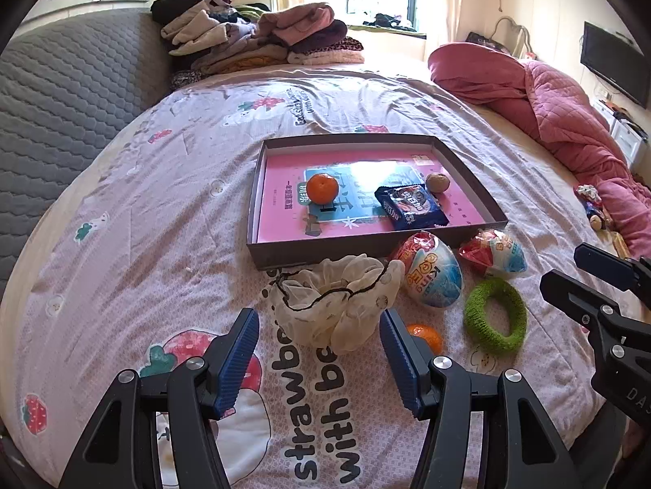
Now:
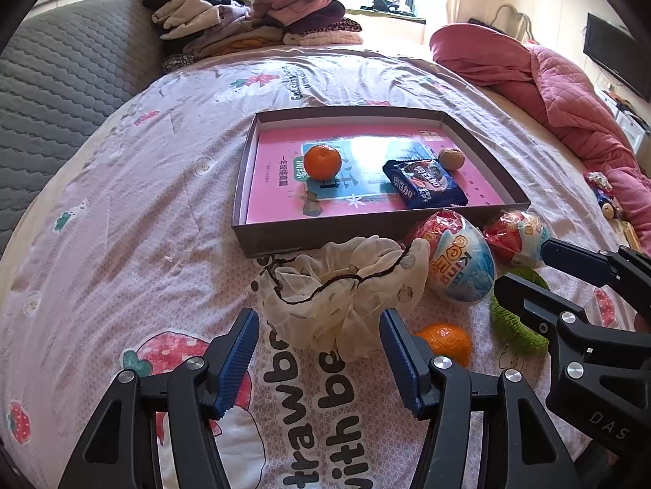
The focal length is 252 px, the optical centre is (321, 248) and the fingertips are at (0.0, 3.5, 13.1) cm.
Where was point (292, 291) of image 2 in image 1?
[296, 300]
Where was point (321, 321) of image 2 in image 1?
[319, 323]
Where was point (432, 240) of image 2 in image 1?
[408, 257]
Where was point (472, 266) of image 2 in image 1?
[441, 278]
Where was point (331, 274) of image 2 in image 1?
[327, 286]
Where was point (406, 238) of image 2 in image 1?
[390, 255]
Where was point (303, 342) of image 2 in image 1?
[305, 340]
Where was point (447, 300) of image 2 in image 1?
[423, 306]
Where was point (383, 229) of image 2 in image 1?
[371, 247]
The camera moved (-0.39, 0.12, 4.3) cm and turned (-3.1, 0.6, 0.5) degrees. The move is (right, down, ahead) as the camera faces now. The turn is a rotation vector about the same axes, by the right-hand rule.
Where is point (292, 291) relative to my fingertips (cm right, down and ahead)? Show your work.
In image 1: (296, 300)
Lens distortion: small
With the camera's turn undone = (296, 300) rotated by (3.1, -0.6, -0.5) degrees = (294, 286)
Disparity in y = 286 - 291 = -5 px, too small to triangulate
Estimated depth: about 14.4 cm
Right of the camera = (x - centre x) * depth / focal length = (292 - 321) * 14.4 / 252 = -1.7 cm
Down from the camera = (y - centre y) * depth / focal length = (291 - 248) * 14.4 / 252 = 2.5 cm
From the fingertips = (right, down, depth) - fingertips = (-1.7, 2.5, 14.4) - (0.0, 3.5, 13.1) = (-1.7, -1.0, 1.3) cm
Between the fingers? no
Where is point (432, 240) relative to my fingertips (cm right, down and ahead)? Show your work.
In image 1: (408, 257)
Lens distortion: too large to triangulate
Estimated depth: about 15.4 cm
Right of the camera: about 7.2 cm
Down from the camera: about -0.5 cm
From the fingertips = (right, down, depth) - fingertips = (7.2, -0.5, 15.4) - (0.0, 3.5, 13.1) = (7.2, -4.0, 2.3) cm
Between the fingers? no
